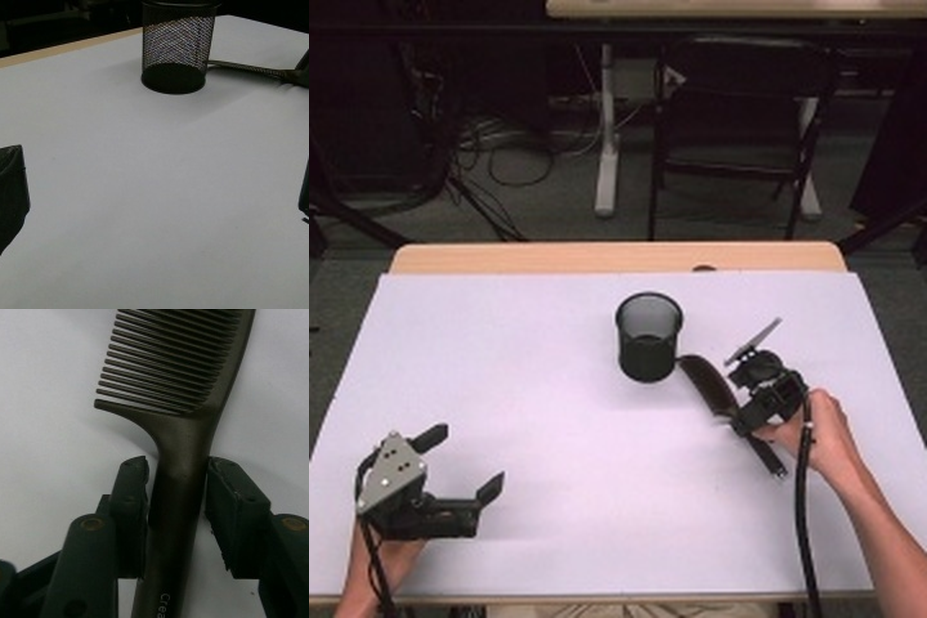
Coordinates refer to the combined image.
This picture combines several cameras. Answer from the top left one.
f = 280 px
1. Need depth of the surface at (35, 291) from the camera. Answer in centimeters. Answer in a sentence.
The surface at (35, 291) appears at a camera distance of 14.9 cm.
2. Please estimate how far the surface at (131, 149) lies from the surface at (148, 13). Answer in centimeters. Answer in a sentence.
The distance of the surface at (131, 149) from the surface at (148, 13) is about 15.3 cm.
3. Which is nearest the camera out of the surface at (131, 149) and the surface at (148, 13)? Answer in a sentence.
Of the two, the surface at (131, 149) and the surface at (148, 13), the one nearest the camera is the surface at (131, 149).
